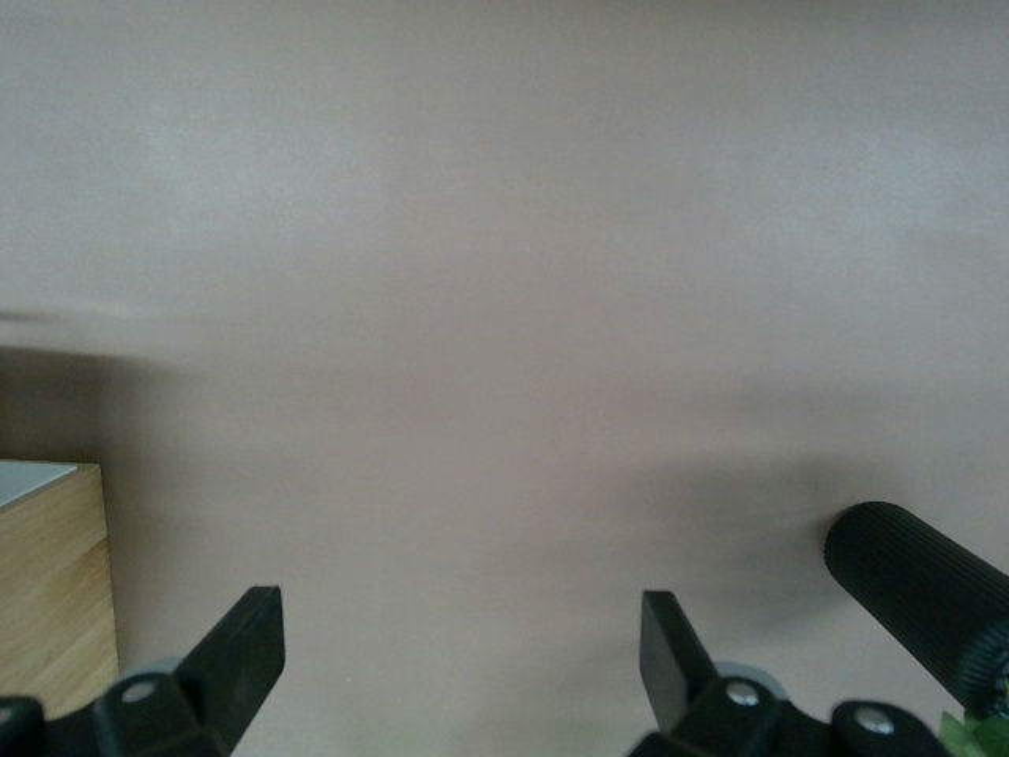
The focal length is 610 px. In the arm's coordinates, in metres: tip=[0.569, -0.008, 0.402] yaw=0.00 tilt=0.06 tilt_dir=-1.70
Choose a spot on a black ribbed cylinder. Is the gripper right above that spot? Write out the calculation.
Black ribbed cylinder: at (915, 585)
Going straight down, the gripper lands at: (495, 368)
Offset right in the image ≈ 0.320 m
Offset up in the image ≈ -0.153 m
Image right, in the arm's axes = (cos(yaw), sin(yaw)) = (cos(0.00), sin(0.00)) = (1.000, 0.000)
Image up, in the arm's axes = (-sin(yaw), cos(yaw)) = (0.000, 1.000)
Move = offset right × image right + offset up × image up = 0.320 × (1.000, 0.000) + (-0.153) × (0.000, 1.000) = (0.320, -0.153) m
Target = tip + move = (0.569, -0.008) + (0.320, -0.153) = (0.889, -0.161) m
Length of the move = √(0.320² + (-0.153)²) = 0.355 m
Lined up (within 0.02 m)? 0.355 ≥ 0.02, so no
